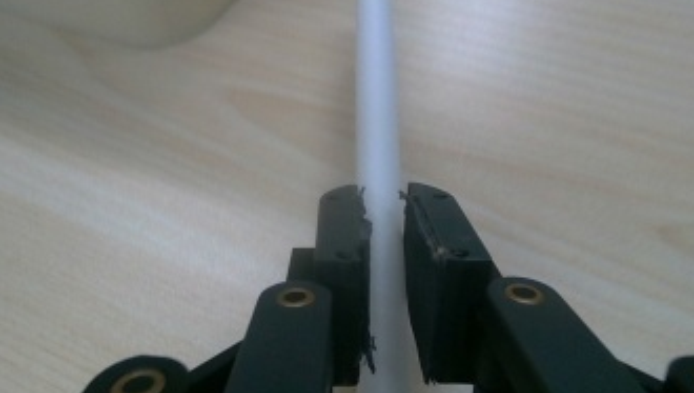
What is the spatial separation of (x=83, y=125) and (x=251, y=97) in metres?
0.060

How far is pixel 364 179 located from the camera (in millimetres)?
110

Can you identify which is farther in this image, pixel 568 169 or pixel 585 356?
pixel 568 169

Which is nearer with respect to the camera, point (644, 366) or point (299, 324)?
point (299, 324)

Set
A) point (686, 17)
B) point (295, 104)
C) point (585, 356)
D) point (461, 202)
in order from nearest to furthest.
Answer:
1. point (585, 356)
2. point (461, 202)
3. point (295, 104)
4. point (686, 17)

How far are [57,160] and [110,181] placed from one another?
2.2cm

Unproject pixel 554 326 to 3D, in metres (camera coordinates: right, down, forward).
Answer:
(0.028, 0.018, 0.062)

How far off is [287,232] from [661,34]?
16.8 cm

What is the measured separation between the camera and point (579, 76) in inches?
6.69

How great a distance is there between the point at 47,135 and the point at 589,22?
0.213 m

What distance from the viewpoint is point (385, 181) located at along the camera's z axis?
108mm

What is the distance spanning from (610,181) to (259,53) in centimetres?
13.3

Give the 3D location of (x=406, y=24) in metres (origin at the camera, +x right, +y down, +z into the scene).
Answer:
(0.025, -0.071, 0.186)

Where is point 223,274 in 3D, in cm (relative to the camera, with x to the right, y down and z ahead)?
(-3.5, 2.2, 13.0)

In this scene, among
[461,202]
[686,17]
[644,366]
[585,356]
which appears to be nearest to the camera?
[585,356]

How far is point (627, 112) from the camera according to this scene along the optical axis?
0.528 ft

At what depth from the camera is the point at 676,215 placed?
139mm

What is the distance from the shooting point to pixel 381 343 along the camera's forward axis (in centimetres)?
8.6

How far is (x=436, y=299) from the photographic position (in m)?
0.075

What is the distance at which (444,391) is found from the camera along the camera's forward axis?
0.324 feet

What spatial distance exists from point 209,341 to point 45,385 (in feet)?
0.138

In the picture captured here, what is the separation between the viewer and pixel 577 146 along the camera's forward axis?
153mm

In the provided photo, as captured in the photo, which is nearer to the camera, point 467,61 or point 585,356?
point 585,356
